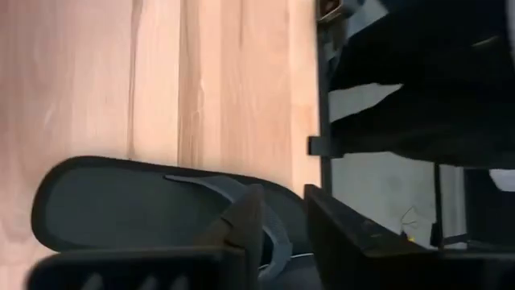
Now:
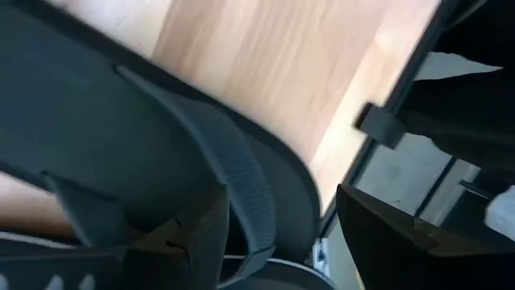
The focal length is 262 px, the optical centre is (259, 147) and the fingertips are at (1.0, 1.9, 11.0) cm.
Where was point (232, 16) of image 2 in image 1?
[209, 127]
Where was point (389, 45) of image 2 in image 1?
[302, 101]
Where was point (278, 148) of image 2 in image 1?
[270, 186]
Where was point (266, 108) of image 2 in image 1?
[250, 165]
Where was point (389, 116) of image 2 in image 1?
[327, 138]
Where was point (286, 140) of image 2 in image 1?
[271, 180]
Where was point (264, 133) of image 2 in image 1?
[257, 180]
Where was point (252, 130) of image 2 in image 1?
[249, 182]
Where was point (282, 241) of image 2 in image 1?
[297, 241]
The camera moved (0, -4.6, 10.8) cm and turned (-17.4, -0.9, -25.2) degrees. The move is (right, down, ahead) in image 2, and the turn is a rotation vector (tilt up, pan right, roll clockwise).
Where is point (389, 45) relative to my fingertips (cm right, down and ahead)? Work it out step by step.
Same point in image 1: (302, 101)
Lens distortion: small
Corrected for the turn = (302, 101) rotated by (17.4, 0.9, 25.2) degrees = (346, 41)
Shift in x = 346 - 389 = -43 px
Pixels from centre = 346 - 259 = 87 px
Depth = (focal length × move right - pixels from centre × move ahead) / shift = (262 × 0 - 87 × 10.8) / (-43) = (0 - 939.6) / (-43) = -939.6 / (-43) = 21.9 cm
Right of the camera ≈ 11.0 cm
Down from the camera ≈ -8.6 cm
Offset = (right, down, depth) - fingertips = (11.0, -8.6, 21.9) - (1.0, 1.9, 11.0) = (10.0, -10.5, 10.9) cm
Between the fingers? no
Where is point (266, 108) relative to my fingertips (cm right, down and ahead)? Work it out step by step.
Same point in image 1: (250, 165)
Lens distortion: small
Corrected for the turn = (250, 165) rotated by (17.4, 0.9, 25.2) degrees = (265, 82)
Shift in y = 82 - 108 = -26 px
Pixels from centre = 82 - 147 = -65 px
Depth = (focal length × move down - pixels from centre × move ahead) / shift = (262 × (-4.6) - (-65) × 10.8) / (-26) = (-1205.2 - (-702)) / (-26) = -503.2 / (-26) = 19.4 cm
Right of the camera = (x - centre x) × depth / focal length = (266 - 259) × 19.4 / 262 = 0.5 cm
Down from the camera = (y - centre y) × depth / focal length = (108 - 147) × 19.4 / 262 = -2.9 cm
Offset = (right, down, depth) - fingertips = (0.5, -2.9, 19.4) - (1.0, 1.9, 11.0) = (-0.5, -4.8, 8.4) cm
Between the fingers? no
